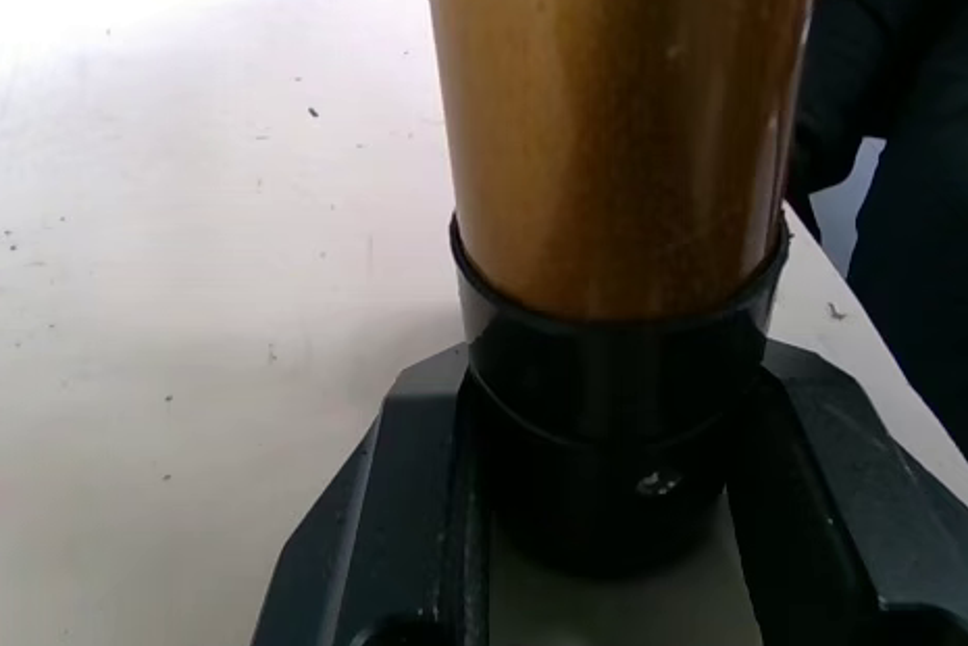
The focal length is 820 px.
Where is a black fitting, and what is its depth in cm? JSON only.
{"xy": [602, 428], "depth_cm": 7.2}
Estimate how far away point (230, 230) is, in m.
0.134
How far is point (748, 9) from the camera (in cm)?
5.4
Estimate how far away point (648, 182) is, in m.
0.058
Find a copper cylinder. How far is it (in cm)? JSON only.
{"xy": [621, 151], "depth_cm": 5.7}
